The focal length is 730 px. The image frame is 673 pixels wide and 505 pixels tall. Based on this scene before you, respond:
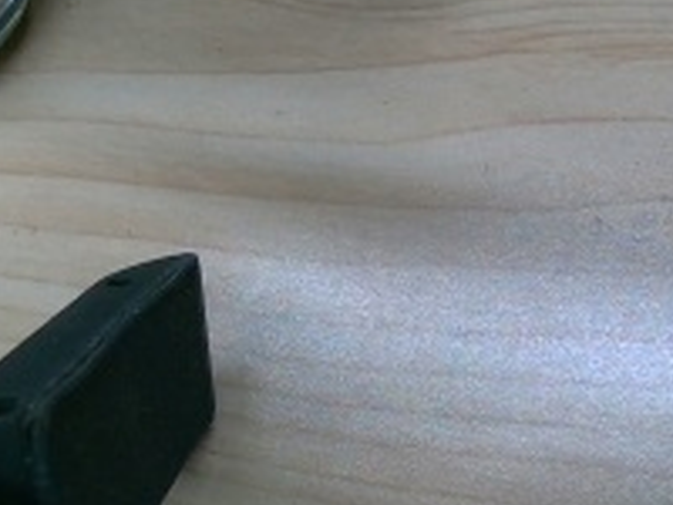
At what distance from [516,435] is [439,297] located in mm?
29

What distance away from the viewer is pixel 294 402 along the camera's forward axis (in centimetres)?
12.9

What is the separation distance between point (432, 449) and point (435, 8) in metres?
0.101

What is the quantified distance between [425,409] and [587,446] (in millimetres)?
28

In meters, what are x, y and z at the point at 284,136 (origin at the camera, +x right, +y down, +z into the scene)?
(-0.010, -0.024, 0.156)

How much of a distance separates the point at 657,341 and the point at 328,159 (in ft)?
0.242

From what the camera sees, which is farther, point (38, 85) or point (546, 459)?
point (38, 85)

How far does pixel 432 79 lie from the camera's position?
0.518ft

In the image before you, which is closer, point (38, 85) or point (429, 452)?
point (429, 452)

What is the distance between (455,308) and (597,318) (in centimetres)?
2.6

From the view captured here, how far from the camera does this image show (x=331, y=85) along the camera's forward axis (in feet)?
0.527

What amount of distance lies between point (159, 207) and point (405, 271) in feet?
0.166

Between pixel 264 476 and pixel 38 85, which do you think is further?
pixel 38 85

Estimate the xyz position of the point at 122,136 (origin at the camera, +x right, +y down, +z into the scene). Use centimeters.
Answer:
(-4.4, -2.4, 16.1)

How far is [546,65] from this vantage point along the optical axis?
0.156 meters

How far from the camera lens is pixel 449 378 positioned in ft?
0.416

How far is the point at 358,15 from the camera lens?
169mm

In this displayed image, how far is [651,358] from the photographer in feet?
0.403

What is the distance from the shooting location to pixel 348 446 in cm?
12.4

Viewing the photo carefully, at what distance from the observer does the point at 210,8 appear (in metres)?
0.176

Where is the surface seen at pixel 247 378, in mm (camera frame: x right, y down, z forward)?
(-15, 22, 132)
